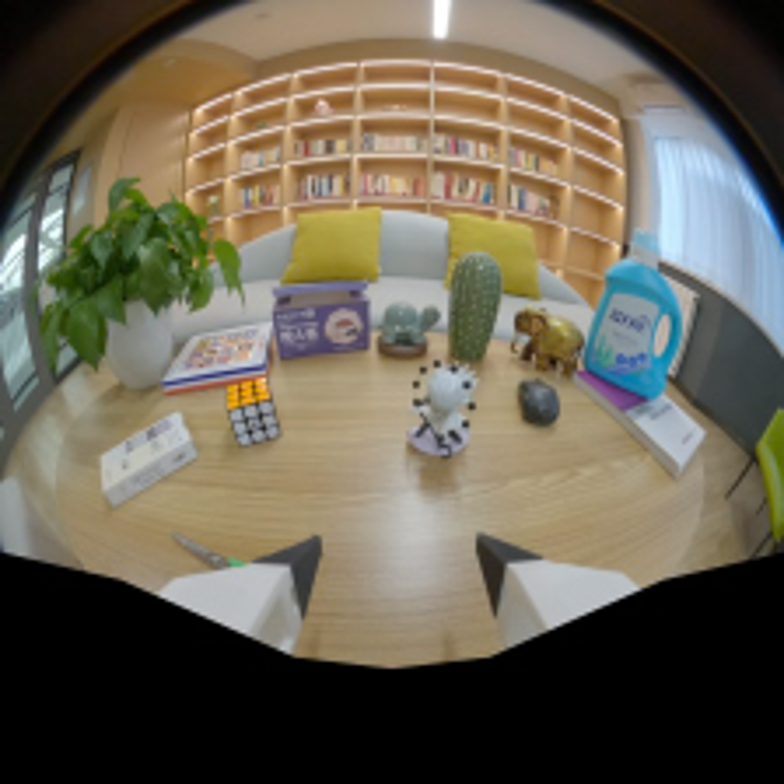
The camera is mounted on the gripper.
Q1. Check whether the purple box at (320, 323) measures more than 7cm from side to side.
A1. Yes

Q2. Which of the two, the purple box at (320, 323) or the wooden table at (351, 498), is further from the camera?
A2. I think the purple box.

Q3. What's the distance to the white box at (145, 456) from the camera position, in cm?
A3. Depth: 25.2cm.

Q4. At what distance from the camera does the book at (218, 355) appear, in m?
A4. I'd estimate 0.461m.

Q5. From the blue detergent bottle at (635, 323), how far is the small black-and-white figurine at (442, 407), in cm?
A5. ~36.3cm

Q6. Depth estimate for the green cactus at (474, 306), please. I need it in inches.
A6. Roughly 17.4in from the viewpoint.

